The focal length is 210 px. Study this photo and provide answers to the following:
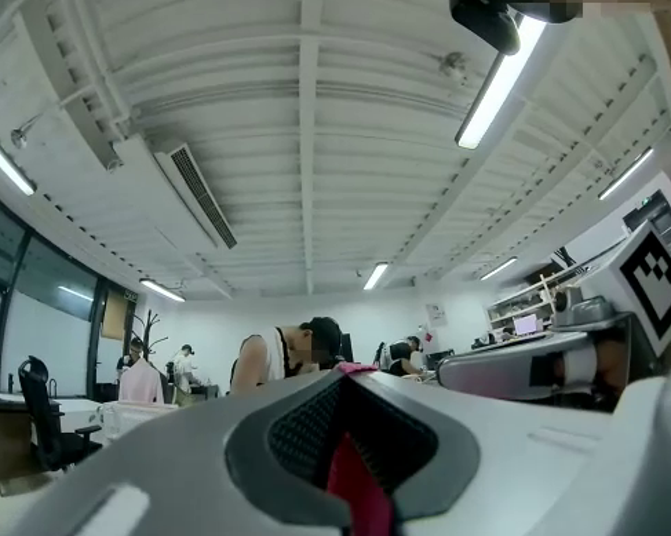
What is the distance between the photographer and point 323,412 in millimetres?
82

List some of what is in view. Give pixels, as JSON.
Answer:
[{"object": "cloth", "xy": [360, 506]}]

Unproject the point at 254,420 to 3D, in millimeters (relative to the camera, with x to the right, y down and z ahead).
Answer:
(-28, 52, 59)

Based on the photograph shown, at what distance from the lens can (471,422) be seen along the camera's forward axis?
49 mm

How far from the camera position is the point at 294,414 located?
0.066 meters

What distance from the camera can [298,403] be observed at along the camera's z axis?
71 millimetres

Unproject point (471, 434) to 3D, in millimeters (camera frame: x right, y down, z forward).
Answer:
(39, 49, 44)

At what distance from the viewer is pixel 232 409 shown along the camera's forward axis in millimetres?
64

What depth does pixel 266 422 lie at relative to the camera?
5.9 centimetres

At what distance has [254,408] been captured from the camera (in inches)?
2.61

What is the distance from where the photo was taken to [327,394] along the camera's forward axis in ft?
0.282
